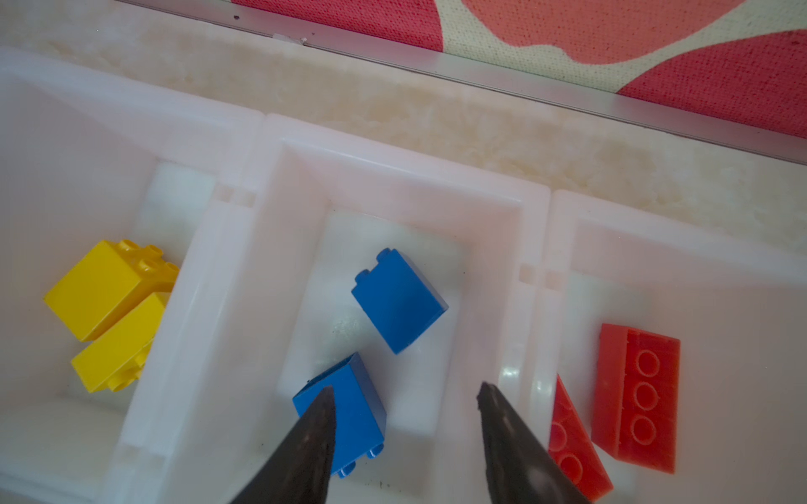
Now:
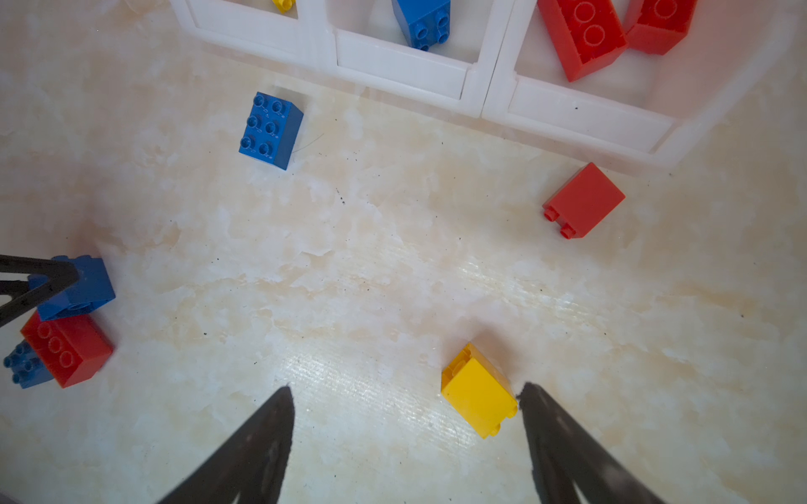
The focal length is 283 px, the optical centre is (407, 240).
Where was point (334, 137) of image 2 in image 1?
out of view
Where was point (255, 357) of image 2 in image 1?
out of view
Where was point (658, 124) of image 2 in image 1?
out of view
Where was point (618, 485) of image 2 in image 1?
on the gripper
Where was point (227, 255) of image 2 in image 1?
out of view
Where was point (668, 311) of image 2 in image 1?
out of view
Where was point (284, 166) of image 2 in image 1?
out of view
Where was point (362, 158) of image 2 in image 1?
out of view
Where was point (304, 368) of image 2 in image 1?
out of view
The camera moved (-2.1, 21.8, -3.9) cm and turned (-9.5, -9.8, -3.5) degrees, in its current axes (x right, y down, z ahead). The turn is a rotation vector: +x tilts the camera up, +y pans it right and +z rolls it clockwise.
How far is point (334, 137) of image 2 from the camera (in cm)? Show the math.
Match in image 1: out of view, so can't triangulate
Estimated depth ≈ 23.5 cm
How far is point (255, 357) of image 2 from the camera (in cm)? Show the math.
Match in image 1: out of view, so can't triangulate
Estimated depth ≈ 23.9 cm
